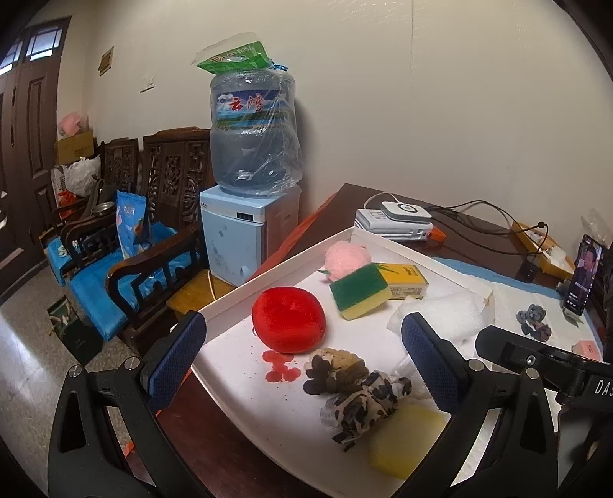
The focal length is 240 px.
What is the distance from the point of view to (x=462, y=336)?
19.1 centimetres

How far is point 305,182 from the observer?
84.5 centimetres

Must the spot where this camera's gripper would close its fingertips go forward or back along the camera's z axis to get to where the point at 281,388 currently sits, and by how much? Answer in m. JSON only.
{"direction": "forward", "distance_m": 0.049}

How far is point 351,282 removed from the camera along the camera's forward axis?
254mm

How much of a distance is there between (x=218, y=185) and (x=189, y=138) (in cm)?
35.0

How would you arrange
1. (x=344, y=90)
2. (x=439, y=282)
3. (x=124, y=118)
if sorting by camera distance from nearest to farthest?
(x=439, y=282) → (x=344, y=90) → (x=124, y=118)

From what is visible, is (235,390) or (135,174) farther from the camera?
(135,174)

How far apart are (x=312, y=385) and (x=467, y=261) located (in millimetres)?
396

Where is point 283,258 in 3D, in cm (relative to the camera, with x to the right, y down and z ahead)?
(-3.1, 1.3, 36.0)

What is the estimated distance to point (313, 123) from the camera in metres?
0.726

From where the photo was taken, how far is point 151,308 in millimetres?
684

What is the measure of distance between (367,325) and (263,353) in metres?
0.119

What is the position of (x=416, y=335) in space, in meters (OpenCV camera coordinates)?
(0.050, 0.038, 0.092)

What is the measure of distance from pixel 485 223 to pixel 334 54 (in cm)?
74.5

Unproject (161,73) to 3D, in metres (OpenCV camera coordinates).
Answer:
(-0.752, -0.936, 0.813)

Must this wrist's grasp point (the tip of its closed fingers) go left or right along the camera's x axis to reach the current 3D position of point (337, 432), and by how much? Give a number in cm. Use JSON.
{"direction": "right", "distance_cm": 2.7}

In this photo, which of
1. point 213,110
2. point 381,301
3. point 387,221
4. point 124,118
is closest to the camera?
point 381,301

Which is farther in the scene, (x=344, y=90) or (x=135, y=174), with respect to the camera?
(x=135, y=174)

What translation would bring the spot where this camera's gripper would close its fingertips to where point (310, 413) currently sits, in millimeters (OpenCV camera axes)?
(6, 99, 29)

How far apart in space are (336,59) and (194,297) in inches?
37.73

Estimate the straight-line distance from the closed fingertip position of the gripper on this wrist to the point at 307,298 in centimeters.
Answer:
8.7

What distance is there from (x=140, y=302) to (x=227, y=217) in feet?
1.392

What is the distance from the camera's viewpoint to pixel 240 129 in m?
0.566

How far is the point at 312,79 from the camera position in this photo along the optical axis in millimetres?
646

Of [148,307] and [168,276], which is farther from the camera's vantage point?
[168,276]

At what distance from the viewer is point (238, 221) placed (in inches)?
26.68

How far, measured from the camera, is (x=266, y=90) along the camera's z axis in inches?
20.38
